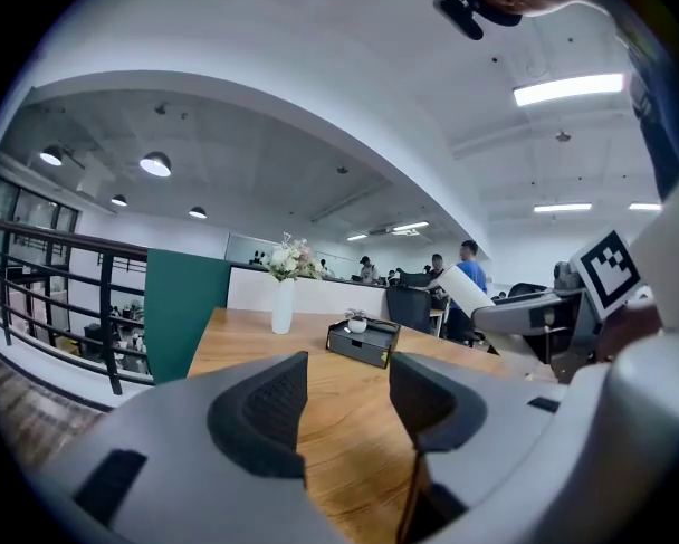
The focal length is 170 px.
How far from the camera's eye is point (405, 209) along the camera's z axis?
447.3cm

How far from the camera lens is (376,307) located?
4.163 ft

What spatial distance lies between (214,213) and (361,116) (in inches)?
192.16

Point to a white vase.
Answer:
(284, 303)

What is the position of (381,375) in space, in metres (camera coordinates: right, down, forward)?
(0.108, 0.272, 0.391)

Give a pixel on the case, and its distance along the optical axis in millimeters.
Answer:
(357, 344), 471 millimeters

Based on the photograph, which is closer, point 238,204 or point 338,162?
point 338,162

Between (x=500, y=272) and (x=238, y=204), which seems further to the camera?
(x=238, y=204)

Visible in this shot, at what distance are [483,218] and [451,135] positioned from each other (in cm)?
236.7

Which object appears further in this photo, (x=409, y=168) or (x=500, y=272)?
(x=500, y=272)

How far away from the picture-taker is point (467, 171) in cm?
255.4

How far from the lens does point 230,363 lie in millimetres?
328

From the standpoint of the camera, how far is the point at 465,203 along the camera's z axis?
2.565 meters

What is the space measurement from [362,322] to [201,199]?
18.941 ft

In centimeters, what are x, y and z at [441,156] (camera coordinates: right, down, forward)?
(158.9, -182.3, 208.9)

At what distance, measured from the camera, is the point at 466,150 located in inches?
81.70

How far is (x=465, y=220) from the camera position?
2.470 m

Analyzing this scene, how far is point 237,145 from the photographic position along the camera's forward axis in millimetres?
2633

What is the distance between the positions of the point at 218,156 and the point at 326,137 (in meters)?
3.428
